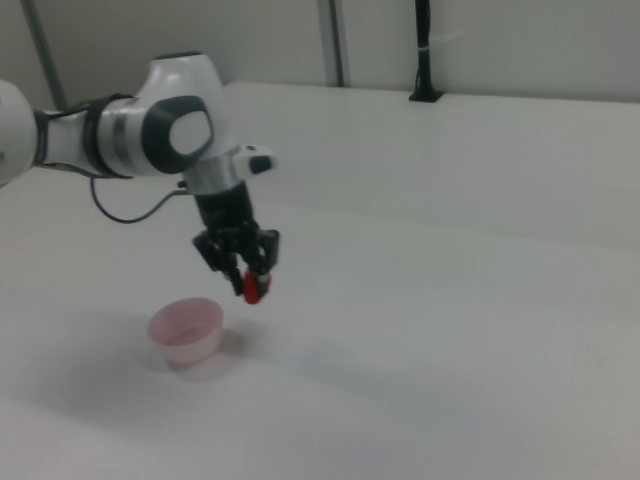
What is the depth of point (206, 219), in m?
0.997
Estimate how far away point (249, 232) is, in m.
1.010
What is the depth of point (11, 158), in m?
0.681
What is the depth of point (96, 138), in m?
0.880
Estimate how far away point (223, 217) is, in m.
0.986
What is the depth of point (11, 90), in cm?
68.9
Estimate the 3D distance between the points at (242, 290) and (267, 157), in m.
0.219
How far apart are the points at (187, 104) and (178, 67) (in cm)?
5.2
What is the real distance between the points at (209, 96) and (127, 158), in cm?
13.6
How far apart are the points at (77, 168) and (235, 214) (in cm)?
21.2
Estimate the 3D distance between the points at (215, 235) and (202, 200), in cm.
7.4
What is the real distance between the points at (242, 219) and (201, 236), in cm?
9.4
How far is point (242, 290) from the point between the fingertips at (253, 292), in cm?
2.0
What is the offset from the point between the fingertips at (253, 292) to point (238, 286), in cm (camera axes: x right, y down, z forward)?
-2.1, -0.9, 0.1
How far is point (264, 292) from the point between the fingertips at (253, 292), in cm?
2.8
